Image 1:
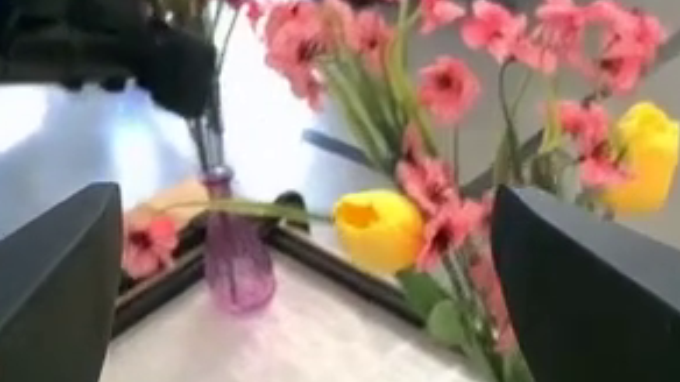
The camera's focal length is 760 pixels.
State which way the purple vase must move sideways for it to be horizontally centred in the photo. right
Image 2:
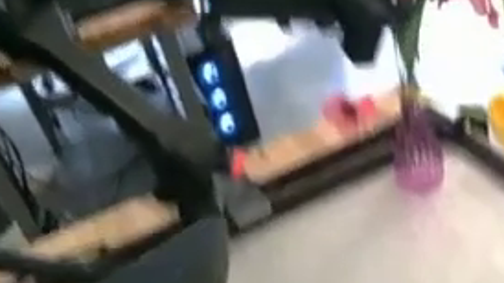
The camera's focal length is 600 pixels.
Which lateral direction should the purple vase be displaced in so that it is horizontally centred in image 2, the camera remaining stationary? left
